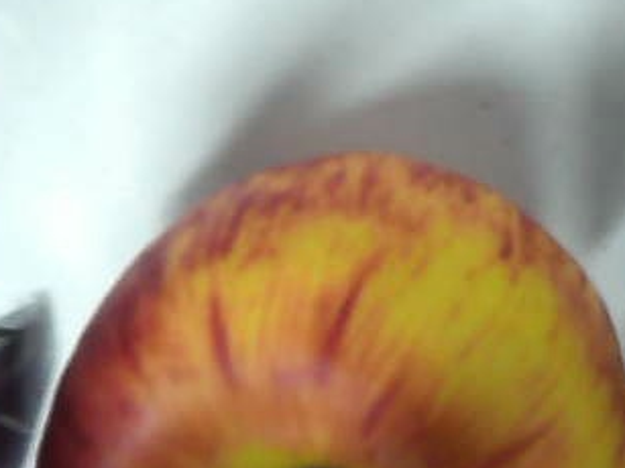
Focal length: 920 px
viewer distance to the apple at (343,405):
8.6 centimeters
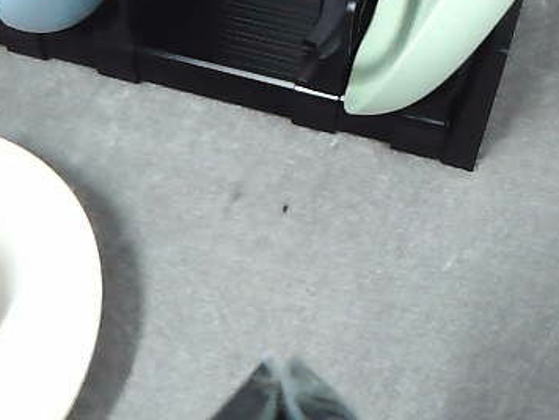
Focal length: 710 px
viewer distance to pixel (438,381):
28.6 centimeters
